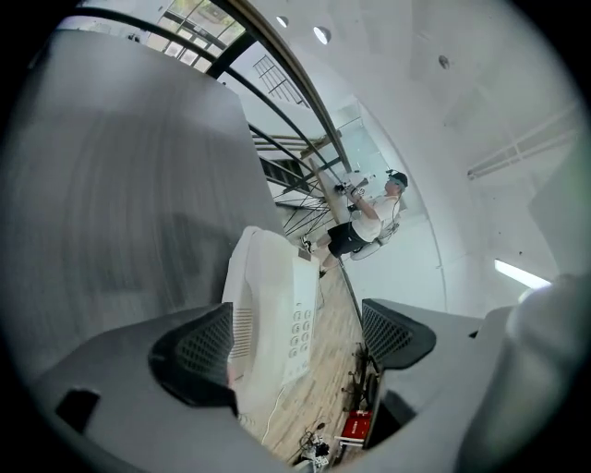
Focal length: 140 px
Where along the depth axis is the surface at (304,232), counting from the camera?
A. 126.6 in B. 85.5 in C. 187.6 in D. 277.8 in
B.
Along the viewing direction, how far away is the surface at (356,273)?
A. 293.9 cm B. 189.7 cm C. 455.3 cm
A.
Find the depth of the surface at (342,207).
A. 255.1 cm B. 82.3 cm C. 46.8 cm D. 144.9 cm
D.
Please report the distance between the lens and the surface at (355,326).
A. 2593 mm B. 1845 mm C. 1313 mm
A.
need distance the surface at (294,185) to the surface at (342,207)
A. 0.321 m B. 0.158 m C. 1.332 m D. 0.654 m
D.
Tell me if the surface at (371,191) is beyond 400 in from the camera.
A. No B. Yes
A.
